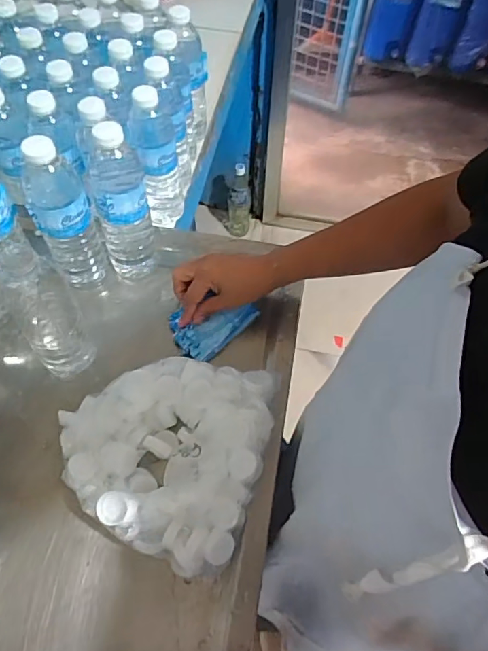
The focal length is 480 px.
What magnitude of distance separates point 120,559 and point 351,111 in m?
2.18

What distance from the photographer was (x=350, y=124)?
2.18 m

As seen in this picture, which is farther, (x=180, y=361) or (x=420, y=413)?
(x=180, y=361)

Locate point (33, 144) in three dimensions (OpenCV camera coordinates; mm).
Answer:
(-207, -178, 475)

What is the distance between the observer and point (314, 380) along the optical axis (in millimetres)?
1580

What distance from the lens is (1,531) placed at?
0.50 m

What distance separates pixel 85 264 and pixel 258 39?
970mm

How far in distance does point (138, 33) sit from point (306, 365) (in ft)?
3.68

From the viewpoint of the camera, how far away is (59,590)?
478 millimetres

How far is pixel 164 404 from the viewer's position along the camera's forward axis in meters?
0.53

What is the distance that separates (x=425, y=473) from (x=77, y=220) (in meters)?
0.44

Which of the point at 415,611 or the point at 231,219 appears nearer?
the point at 415,611

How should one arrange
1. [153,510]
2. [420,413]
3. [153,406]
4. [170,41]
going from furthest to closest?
[170,41], [153,406], [153,510], [420,413]

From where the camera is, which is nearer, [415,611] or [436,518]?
[436,518]

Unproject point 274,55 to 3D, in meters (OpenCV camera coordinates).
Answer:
(0.087, -0.775, 1.385)

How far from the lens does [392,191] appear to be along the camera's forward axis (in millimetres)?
2037

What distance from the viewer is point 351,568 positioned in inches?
13.76

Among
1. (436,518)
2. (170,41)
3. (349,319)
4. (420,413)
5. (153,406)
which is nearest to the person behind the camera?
(436,518)

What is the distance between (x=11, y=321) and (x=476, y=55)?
2215 millimetres

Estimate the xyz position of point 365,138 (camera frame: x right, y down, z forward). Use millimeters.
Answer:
(541, -835, 2155)

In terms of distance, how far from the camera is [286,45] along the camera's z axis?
138.9 centimetres

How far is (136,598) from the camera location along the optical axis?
1.561 feet

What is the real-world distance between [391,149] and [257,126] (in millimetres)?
881
